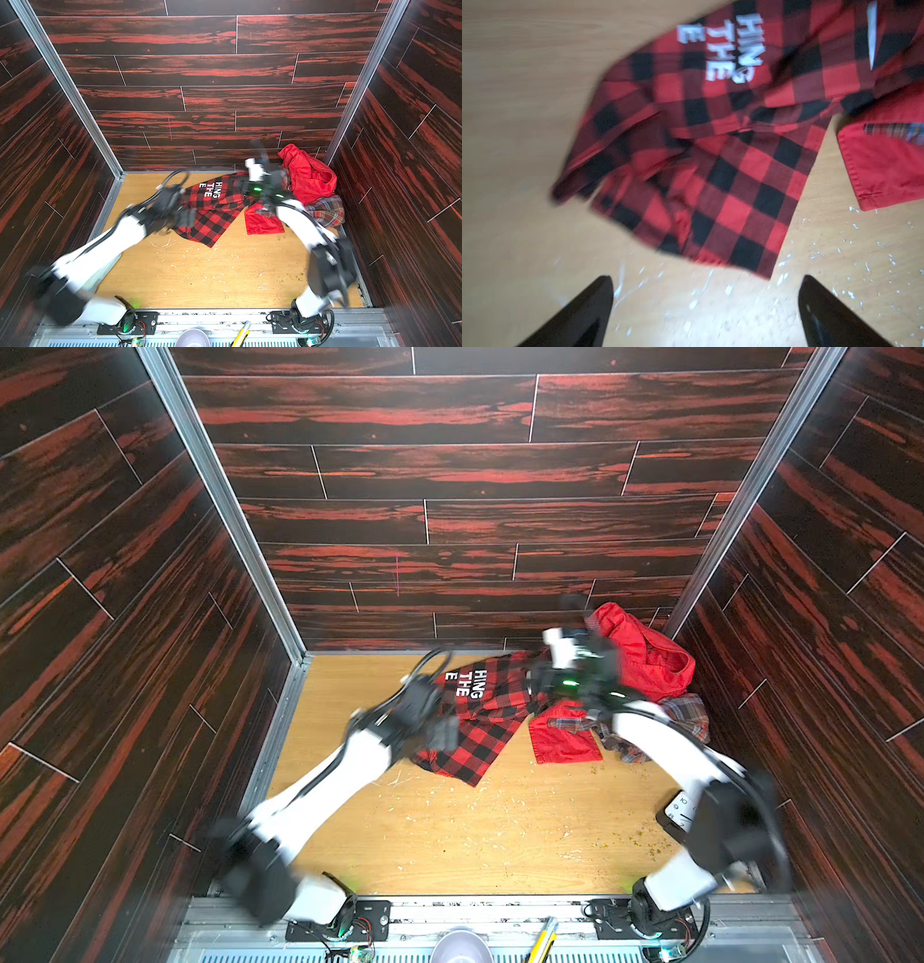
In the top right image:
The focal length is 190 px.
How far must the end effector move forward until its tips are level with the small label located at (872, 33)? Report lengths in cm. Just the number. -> 22.6
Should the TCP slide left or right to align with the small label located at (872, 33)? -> right
